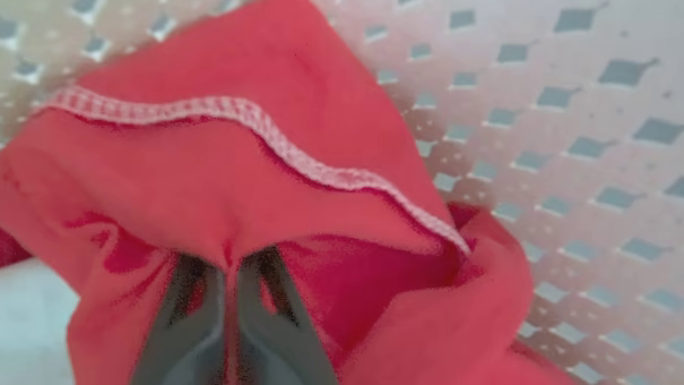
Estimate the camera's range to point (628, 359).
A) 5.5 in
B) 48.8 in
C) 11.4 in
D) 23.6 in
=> A
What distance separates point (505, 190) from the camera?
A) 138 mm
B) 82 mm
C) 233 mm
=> A
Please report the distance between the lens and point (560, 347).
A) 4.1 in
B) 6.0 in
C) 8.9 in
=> B
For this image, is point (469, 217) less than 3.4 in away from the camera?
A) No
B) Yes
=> A
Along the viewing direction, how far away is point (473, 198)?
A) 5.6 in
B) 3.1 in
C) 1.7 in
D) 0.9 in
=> A
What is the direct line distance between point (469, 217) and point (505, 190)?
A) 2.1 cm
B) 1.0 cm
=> B
